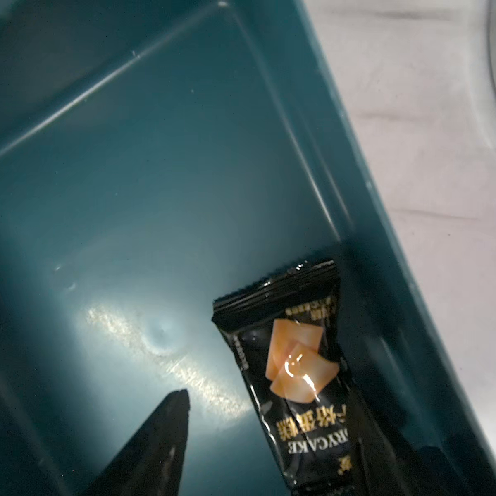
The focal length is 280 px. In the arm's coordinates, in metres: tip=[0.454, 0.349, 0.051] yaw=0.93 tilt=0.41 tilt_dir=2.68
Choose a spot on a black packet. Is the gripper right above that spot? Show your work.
Black packet: at (292, 364)
Where the gripper would land: (274, 388)
Error right in the image ≈ 0.007 m
Error up in the image ≈ 0.009 m
Image right, in the arm's axes = (cos(yaw), sin(yaw)) = (cos(0.93), sin(0.93)) = (0.598, 0.802)
Image up, in the arm's axes = (-sin(yaw), cos(yaw)) = (-0.802, 0.598)
Move = error right × image right + error up × image up = 0.007 × (0.598, 0.802) + 0.009 × (-0.802, 0.598) = (-0.003, 0.011) m
Target = tip + move = (0.454, 0.349) + (-0.003, 0.011) = (0.451, 0.360) m
Length of the move = √((-0.003)² + 0.011²) = 0.011 m
Lined up (within 0.02 m)? 0.011 < 0.02, so yes
